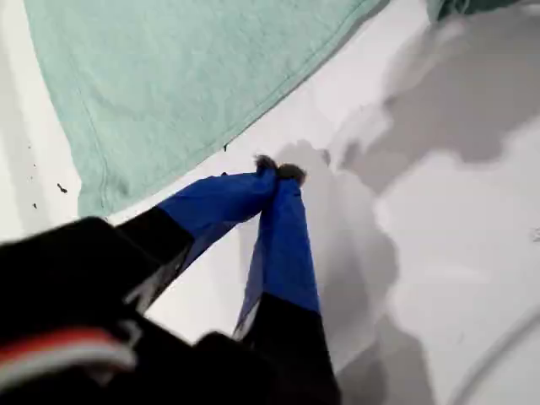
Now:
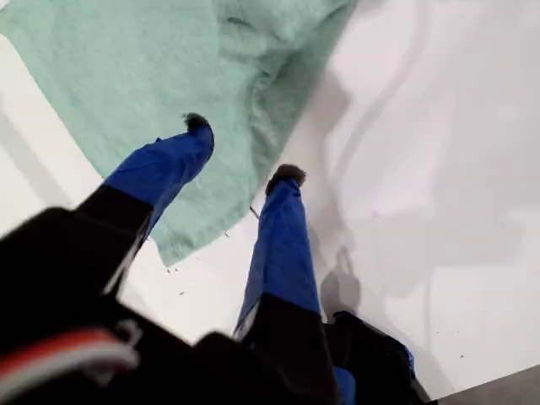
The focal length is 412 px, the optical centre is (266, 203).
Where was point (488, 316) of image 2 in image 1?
out of view
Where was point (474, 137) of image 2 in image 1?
out of view
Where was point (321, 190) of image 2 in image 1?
[396, 216]
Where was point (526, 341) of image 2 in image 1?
out of view
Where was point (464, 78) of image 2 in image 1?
out of view
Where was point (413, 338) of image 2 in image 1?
out of view
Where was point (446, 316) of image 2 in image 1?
out of view
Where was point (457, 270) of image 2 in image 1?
out of view
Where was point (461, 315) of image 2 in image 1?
out of view
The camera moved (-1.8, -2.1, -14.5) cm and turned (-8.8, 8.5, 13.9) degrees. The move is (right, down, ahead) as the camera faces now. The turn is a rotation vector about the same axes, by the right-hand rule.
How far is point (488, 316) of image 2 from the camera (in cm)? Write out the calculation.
Match in image 1: out of view, so can't triangulate
Depth: about 31.9 cm
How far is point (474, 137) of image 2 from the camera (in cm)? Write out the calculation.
Match in image 1: out of view, so can't triangulate
Depth: about 27.6 cm
